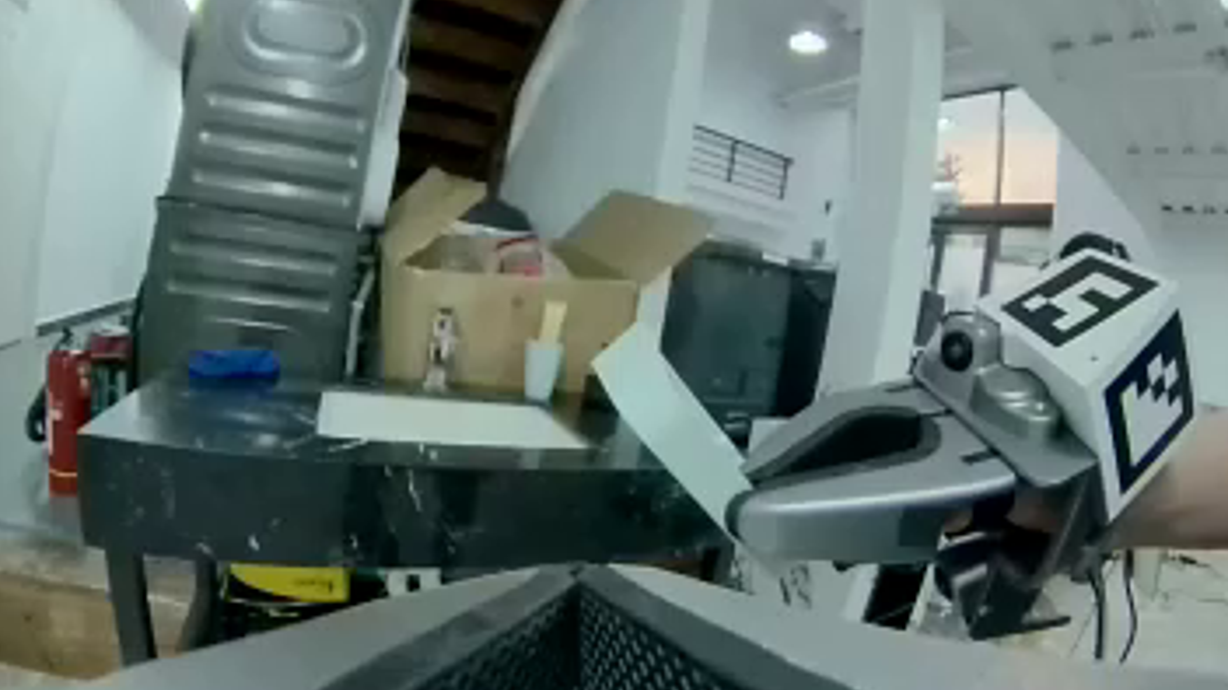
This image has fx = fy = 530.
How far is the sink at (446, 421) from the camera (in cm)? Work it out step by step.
Actual size ≈ 42.8 cm
Edges: (320, 414), (571, 428)
Apparent size = √((571 - 320)² + (428 - 414)²) = 251 px
Depth = focal length · actual size / apparent size = 530 · 42.8 / 251 = 90.4 cm
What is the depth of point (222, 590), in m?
0.86
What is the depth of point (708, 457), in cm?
20.4
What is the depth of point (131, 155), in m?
3.19
